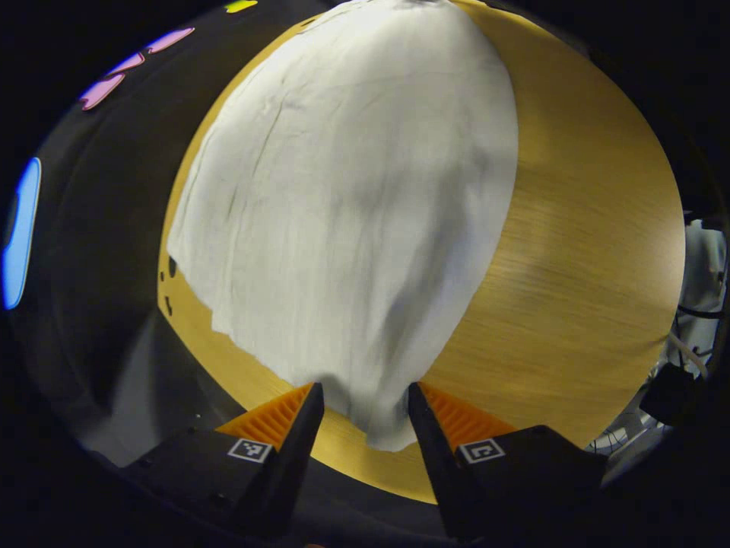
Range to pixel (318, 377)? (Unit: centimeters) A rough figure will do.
17 centimeters.

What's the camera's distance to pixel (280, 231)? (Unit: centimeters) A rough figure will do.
19 centimeters.

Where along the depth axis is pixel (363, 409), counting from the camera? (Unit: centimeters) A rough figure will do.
15 centimeters.

